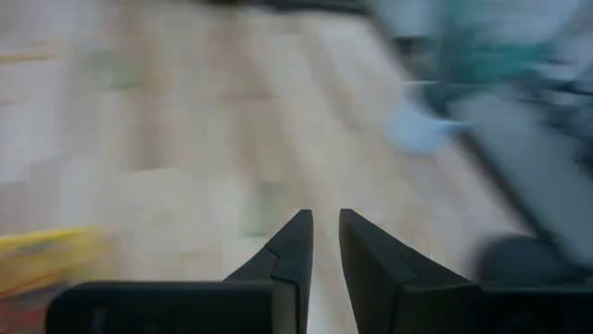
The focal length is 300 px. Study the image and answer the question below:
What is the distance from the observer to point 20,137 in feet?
1.082

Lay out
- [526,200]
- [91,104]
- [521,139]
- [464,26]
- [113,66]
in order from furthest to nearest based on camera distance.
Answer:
[521,139] → [526,200] → [113,66] → [91,104] → [464,26]

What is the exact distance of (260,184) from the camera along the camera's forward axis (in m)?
0.377

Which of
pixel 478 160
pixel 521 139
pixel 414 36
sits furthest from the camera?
pixel 414 36

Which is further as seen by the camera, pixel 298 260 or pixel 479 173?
pixel 479 173

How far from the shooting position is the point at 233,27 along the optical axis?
561 mm

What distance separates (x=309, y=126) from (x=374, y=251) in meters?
0.396

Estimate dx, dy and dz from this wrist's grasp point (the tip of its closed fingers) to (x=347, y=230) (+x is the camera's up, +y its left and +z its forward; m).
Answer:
(0.000, -0.005, -0.017)

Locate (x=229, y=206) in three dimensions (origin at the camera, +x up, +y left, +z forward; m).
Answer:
(-0.043, 0.079, 0.348)

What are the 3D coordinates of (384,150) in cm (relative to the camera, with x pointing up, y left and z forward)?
(2.9, -13.6, 47.2)

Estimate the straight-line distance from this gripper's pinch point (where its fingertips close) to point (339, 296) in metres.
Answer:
0.244

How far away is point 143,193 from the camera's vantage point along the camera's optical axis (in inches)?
12.99

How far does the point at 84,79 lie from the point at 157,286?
47.3 centimetres

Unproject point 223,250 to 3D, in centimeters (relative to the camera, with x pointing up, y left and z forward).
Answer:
(-8.5, 7.8, 31.7)

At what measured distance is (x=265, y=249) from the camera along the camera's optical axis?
7.4 centimetres

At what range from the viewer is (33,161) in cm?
31.8

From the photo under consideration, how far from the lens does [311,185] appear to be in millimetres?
397

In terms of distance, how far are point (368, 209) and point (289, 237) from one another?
1.091 feet

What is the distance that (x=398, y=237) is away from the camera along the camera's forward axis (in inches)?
15.12

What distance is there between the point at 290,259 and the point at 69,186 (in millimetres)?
340

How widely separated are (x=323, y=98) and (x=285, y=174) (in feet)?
0.588

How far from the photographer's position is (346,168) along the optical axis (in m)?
0.430

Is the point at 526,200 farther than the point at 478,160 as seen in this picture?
No

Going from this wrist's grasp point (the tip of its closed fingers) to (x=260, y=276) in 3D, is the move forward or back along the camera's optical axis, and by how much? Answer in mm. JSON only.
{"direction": "back", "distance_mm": 48}

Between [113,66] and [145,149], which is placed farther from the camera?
[113,66]

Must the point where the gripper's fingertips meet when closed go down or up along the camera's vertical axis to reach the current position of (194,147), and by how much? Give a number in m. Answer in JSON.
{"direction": "up", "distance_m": 0.047}

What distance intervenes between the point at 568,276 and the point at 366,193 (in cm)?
27.8
